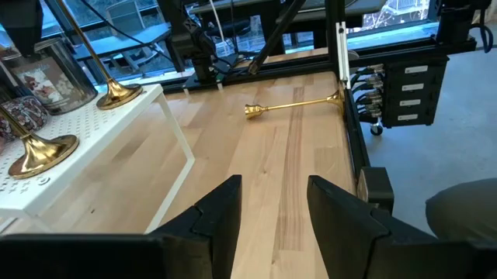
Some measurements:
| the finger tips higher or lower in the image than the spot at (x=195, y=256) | higher |
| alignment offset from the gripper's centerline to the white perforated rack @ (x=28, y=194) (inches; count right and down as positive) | [-8.2, 2.5] |
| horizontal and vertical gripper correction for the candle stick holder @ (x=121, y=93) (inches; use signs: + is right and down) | [-7.6, 0.0] |
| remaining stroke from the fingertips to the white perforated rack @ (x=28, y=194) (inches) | 3.7 |
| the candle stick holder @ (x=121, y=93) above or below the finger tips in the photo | above |
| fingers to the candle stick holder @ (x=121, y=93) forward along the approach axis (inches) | 10.0 |
